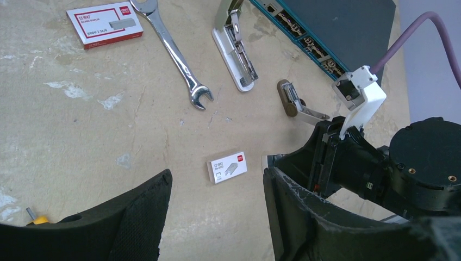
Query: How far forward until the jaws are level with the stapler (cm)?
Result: around 23 centimetres
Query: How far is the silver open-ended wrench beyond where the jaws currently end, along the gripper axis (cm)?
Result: around 21 centimetres
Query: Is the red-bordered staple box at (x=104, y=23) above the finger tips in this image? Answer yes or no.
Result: yes
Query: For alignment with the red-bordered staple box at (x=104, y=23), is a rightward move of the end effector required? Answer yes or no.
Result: no
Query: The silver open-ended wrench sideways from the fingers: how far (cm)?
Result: left 7 centimetres
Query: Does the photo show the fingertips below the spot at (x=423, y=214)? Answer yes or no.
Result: no
